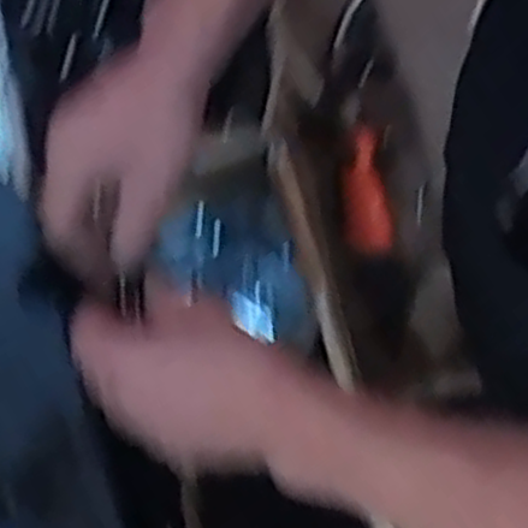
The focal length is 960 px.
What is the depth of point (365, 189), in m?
0.879
